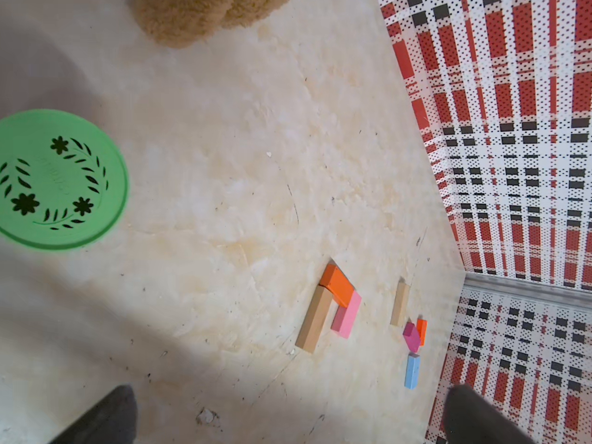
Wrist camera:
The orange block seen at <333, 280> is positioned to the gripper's right.
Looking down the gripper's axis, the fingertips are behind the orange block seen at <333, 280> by 27.7 cm.
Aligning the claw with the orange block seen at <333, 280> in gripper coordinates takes 5.8 cm to the right and 16.2 cm down.
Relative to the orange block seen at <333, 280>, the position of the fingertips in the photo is lower.
